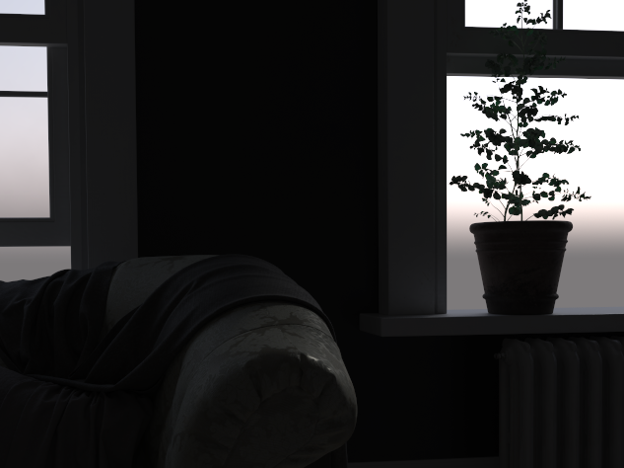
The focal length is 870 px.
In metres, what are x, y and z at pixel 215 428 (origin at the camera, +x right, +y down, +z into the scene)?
(-0.18, 0.37, 1.64)

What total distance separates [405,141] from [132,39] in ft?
3.50

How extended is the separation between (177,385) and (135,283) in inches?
20.6

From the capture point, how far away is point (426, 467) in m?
3.45

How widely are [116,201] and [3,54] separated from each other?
2.23ft

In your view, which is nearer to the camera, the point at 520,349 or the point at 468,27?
the point at 520,349

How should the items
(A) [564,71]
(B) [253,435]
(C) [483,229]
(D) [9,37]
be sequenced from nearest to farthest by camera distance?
(B) [253,435] < (D) [9,37] < (C) [483,229] < (A) [564,71]

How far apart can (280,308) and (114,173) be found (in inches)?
53.6

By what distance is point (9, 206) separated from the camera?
3138 mm

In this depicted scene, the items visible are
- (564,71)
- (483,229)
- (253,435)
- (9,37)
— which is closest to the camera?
(253,435)

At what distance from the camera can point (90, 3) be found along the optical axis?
3116mm

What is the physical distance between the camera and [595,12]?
3.57 m

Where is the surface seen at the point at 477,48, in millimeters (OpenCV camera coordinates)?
(626, -699, 3440)

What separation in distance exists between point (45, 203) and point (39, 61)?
0.52 meters

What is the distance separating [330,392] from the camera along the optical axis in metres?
1.65

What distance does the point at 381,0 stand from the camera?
343cm

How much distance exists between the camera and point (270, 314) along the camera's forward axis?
194 centimetres

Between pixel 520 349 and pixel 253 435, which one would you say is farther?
pixel 520 349

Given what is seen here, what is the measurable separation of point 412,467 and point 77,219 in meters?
1.61

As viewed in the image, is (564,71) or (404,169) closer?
(404,169)

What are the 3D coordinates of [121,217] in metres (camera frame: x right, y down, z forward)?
(-0.68, -0.06, 3.11)

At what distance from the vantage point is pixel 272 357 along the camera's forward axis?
1659 millimetres

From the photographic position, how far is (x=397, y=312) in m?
3.31
